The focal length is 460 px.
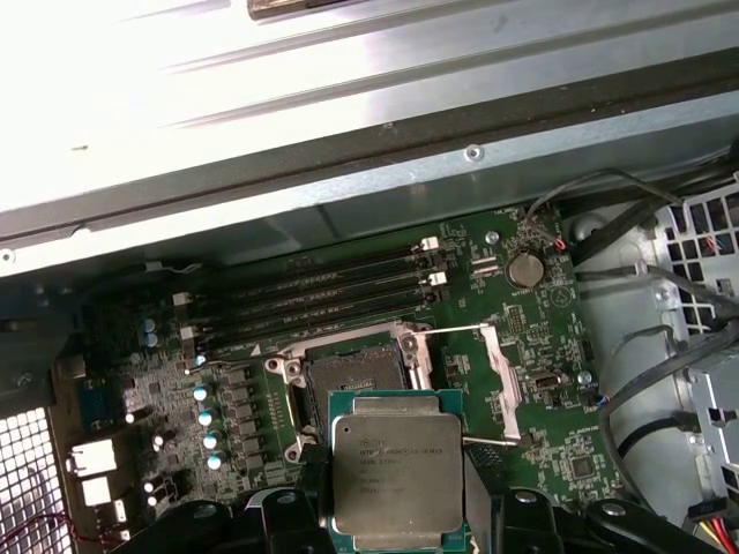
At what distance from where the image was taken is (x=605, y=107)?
0.423ft

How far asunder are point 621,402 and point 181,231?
0.23m

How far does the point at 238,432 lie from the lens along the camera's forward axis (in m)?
0.28

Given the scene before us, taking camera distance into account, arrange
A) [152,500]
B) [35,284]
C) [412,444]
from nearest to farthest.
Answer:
[412,444] → [35,284] → [152,500]

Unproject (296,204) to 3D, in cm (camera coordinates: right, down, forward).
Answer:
(-2.1, -2.3, 13.1)

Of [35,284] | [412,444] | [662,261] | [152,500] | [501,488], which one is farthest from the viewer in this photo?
[662,261]

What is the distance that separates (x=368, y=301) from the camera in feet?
0.90

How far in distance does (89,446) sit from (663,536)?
268mm

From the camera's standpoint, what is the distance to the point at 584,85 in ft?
0.42

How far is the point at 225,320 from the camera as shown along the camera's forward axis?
0.908 feet

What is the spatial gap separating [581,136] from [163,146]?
262 mm

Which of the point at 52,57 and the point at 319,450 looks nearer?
the point at 319,450

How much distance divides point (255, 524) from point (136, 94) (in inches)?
11.64

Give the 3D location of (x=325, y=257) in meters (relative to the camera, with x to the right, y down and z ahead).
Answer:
(-0.027, -0.015, 0.278)

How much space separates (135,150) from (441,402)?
26.2cm

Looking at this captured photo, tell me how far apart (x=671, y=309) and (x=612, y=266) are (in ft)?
0.15

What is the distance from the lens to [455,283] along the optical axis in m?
0.28

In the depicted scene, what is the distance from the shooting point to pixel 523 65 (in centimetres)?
29.3

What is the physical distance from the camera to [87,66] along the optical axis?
0.30 meters

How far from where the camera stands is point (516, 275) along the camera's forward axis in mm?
272

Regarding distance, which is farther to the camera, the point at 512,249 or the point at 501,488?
the point at 512,249

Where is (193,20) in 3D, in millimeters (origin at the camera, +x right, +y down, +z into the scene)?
(-117, -175, 300)

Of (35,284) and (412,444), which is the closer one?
(412,444)
